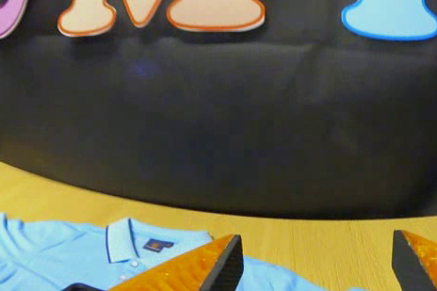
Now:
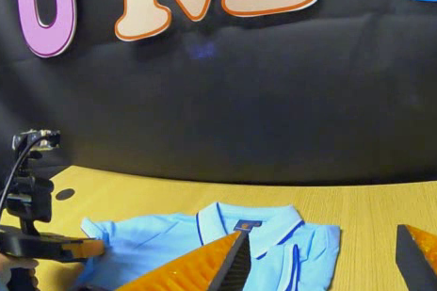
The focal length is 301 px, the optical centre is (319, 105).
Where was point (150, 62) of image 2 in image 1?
[86, 62]
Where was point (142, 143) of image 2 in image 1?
[64, 147]
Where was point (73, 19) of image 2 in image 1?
[24, 4]
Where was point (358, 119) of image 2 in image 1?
[283, 150]
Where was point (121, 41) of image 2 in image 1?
[62, 35]
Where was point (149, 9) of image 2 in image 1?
[96, 7]
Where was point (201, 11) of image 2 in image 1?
[145, 18]
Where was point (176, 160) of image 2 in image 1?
[94, 171]
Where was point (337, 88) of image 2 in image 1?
[266, 116]
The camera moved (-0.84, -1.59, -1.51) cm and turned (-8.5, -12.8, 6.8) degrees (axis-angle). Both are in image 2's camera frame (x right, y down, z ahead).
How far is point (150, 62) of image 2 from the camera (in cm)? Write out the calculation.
Same point in image 1: (86, 62)
Lens distortion: too large to triangulate
Depth by eye: about 45.6 cm
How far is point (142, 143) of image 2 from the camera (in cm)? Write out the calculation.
Same point in image 1: (64, 147)
Lens distortion: too large to triangulate
Depth by eye: about 52.2 cm
